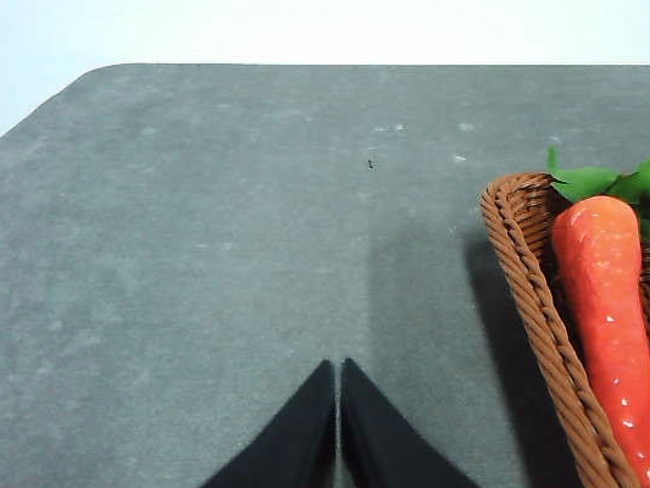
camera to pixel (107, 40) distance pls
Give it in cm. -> 71.2
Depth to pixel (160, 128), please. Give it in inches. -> 21.5
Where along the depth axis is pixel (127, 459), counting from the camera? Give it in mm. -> 244
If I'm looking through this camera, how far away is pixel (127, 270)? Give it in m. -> 0.354
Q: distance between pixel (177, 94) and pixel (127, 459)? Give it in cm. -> 48.3
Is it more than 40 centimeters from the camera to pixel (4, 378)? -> Nope.
